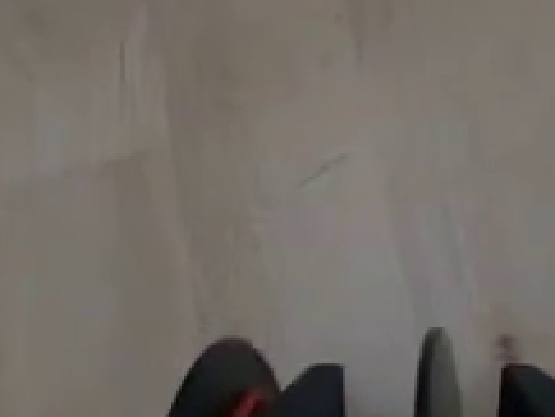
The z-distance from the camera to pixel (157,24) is 7.6 inches.
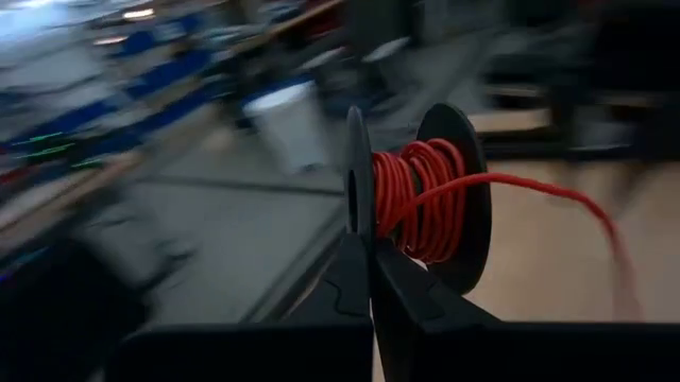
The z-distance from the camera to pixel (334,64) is 90.3 inches.
